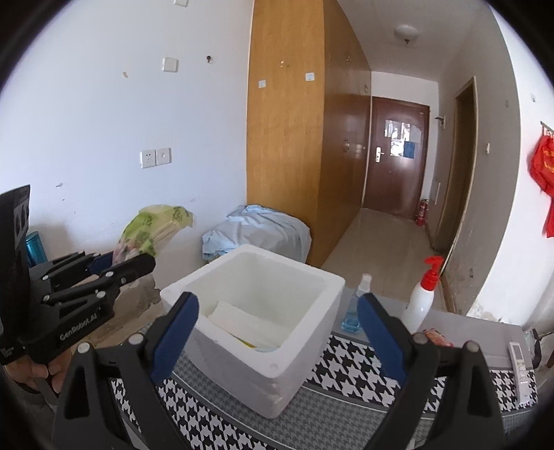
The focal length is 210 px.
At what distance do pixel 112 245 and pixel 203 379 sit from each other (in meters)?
0.88

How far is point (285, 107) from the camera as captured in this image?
4.009 feet

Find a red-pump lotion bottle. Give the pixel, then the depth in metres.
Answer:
(421, 301), 0.258 metres

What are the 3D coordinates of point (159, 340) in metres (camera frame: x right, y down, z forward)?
(-0.047, 0.043, 0.068)

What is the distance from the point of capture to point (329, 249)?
2010mm

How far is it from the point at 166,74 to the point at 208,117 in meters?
0.41

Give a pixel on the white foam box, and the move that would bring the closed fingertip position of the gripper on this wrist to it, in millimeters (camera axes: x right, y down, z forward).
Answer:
(242, 360), offset (-31, 71, 30)

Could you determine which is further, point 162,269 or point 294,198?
point 294,198

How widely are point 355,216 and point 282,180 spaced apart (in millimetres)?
2004

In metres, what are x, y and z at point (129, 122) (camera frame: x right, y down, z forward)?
(-0.686, -0.523, 0.700)

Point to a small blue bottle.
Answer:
(352,308)

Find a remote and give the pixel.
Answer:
[519, 367]

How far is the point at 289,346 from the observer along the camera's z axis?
0.17m

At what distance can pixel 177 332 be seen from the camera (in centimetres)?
8.3

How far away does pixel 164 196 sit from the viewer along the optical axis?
1.02 m

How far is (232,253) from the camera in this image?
1.068 ft

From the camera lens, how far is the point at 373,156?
3168 millimetres

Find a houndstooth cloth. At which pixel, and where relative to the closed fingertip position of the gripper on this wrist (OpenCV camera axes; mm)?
(346,367), offset (117, 188, 168)

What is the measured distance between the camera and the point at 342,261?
200.3 centimetres

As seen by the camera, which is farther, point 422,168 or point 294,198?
point 422,168

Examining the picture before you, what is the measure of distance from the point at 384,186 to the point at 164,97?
345.5cm

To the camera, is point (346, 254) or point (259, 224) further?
point (346, 254)
